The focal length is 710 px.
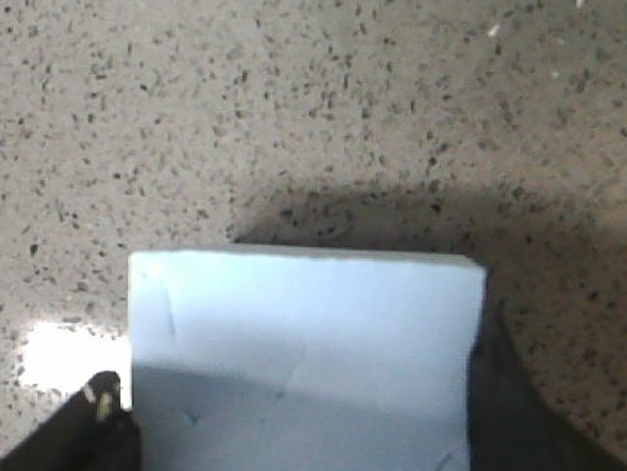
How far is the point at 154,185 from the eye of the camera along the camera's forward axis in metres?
0.183

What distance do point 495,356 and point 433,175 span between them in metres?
0.073

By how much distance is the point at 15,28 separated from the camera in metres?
0.187

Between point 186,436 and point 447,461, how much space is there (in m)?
0.043

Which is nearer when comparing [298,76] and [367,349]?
[367,349]

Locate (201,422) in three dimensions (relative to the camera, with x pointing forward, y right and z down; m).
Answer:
(0.120, -0.019, 0.031)

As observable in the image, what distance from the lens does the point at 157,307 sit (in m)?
0.121

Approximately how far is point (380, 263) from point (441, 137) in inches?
2.60

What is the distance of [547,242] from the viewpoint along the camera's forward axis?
0.175 meters

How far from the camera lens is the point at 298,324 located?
120mm

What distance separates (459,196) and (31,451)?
0.119 m

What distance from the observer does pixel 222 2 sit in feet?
0.596

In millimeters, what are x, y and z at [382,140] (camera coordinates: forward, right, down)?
(178, 17, -24)

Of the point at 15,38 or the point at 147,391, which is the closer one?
the point at 147,391

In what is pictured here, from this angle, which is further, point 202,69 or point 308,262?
point 202,69

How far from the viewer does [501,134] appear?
176 millimetres

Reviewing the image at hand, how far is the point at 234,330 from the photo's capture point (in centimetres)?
12.0

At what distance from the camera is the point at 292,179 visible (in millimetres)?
180

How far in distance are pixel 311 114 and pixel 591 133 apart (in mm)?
67

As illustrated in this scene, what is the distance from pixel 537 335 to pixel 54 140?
132 mm

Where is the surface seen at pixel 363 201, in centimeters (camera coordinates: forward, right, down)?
(17.9, 1.2, -0.9)
